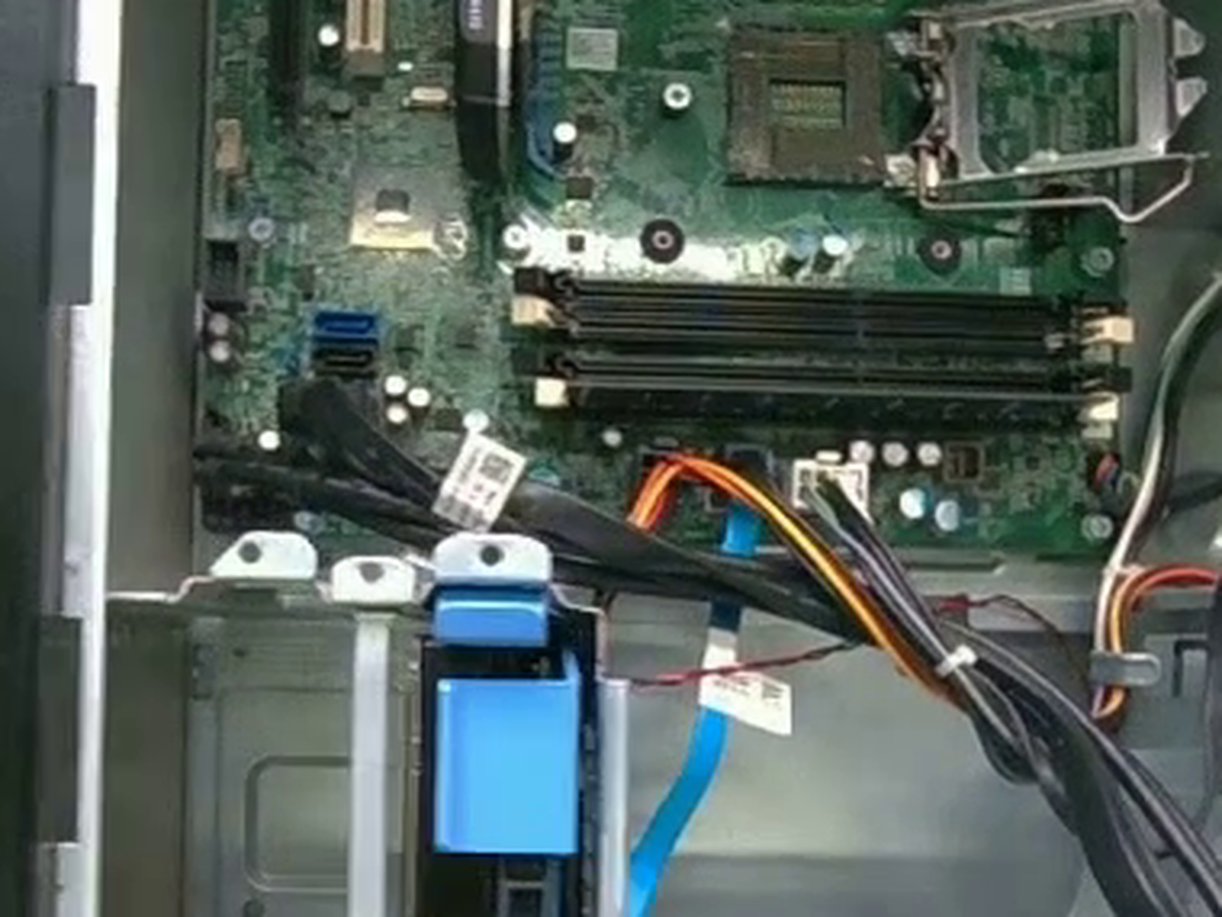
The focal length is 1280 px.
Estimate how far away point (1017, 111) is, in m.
0.34
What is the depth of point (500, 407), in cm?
33.3
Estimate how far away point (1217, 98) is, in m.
0.31
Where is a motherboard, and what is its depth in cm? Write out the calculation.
Location: (570, 94)
Endpoints: (208, 185), (1076, 191)
Span in pixels = sqrt((1076 - 208)^2 + (191 - 185)^2) = 868 px
Real span: about 22.7 cm
Depth = focal length * real span / span in pixels = 1280 * 22.7 / 868 = 33.5 cm
